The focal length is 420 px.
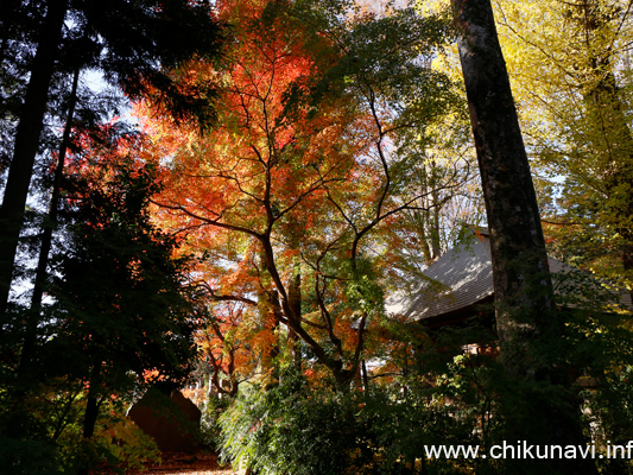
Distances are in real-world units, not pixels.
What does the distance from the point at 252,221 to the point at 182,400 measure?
668 centimetres

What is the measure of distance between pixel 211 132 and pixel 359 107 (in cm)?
288

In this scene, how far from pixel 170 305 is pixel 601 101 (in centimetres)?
944

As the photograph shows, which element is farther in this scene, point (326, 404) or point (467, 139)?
point (467, 139)

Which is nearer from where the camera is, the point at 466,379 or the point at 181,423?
the point at 466,379

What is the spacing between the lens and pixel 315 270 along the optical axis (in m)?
8.67

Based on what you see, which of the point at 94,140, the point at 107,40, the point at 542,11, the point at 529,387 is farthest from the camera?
the point at 542,11

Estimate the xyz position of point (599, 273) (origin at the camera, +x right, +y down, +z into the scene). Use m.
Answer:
(5.40, 0.69, 8.26)

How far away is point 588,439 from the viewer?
13.3ft

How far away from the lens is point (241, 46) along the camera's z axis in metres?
7.56

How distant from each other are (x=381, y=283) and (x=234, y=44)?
6.55m

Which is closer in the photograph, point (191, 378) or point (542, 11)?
point (191, 378)

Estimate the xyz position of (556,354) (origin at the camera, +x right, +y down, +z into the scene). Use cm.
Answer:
(176, 86, 316)

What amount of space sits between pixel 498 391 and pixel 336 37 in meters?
6.05

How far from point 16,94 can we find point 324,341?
8.40 metres

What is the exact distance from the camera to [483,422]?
3.52 meters

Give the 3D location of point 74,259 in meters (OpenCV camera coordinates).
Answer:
(-2.91, 0.26, 5.03)

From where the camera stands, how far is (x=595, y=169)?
30.0ft

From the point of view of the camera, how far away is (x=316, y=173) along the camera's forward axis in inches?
343

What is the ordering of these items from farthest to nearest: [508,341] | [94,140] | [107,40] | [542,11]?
[542,11], [94,140], [107,40], [508,341]

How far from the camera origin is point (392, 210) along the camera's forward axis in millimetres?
8414

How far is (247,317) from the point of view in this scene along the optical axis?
1051cm

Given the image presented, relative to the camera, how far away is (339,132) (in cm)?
867
